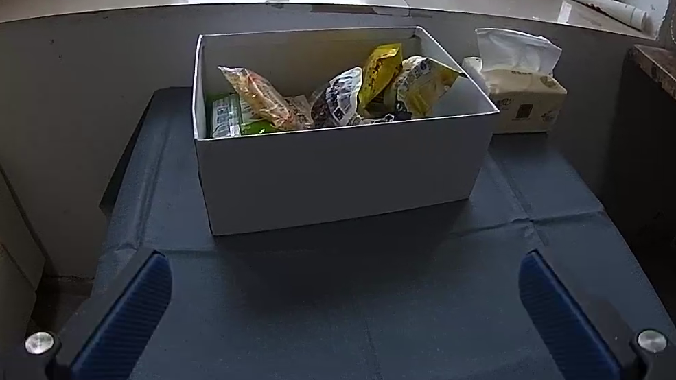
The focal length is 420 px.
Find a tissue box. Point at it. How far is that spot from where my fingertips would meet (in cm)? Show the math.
Where the fingertips would meet: at (348, 239), depth ≈ 13.1 cm
Tissue box: at (526, 98), depth ≈ 54.2 cm
Ahead = object depth - fingertip depth = 54.2 - 13.1 = 41.1 cm
Right of the fingertips ≈ 24.3 cm
Down from the fingertips ≈ -7.8 cm
Distance = √(ahead² + right² + down²) = √(41.1² + 24.3² + (-7.8)²) = 48.4 cm
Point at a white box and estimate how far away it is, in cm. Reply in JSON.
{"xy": [289, 179], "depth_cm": 37.0}
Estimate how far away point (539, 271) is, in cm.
9.8
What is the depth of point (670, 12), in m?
0.64
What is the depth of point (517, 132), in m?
0.58
